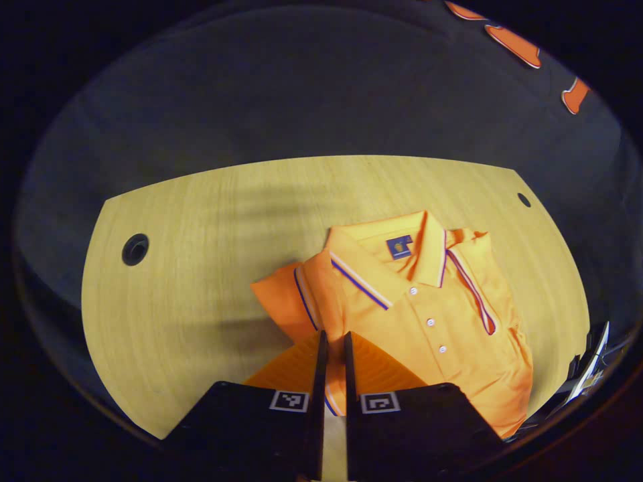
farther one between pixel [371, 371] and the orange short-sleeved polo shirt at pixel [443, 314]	the orange short-sleeved polo shirt at pixel [443, 314]
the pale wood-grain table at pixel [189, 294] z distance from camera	0.219 m
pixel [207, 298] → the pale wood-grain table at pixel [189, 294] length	0.027 m
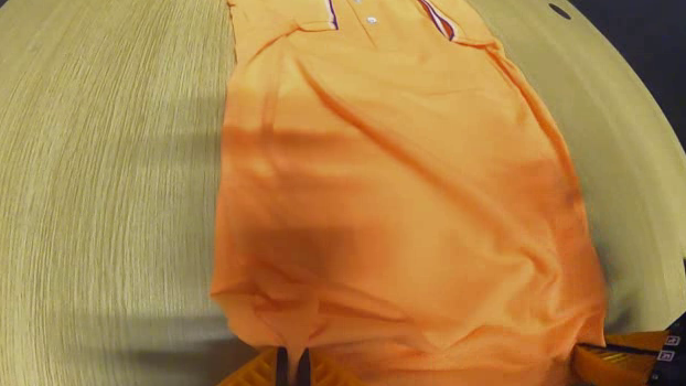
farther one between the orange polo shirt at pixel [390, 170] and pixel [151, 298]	the orange polo shirt at pixel [390, 170]
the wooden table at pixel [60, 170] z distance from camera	0.208 m
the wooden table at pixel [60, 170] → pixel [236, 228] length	0.157 m
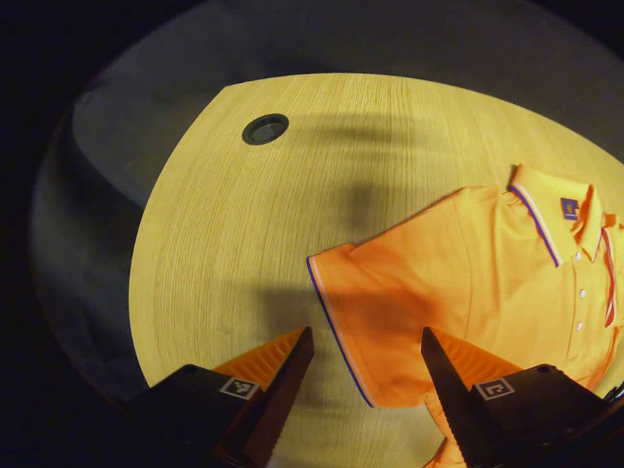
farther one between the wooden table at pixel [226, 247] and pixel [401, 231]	the wooden table at pixel [226, 247]
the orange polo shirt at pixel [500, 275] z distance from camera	0.136 m
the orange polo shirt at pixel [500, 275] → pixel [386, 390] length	0.147 m
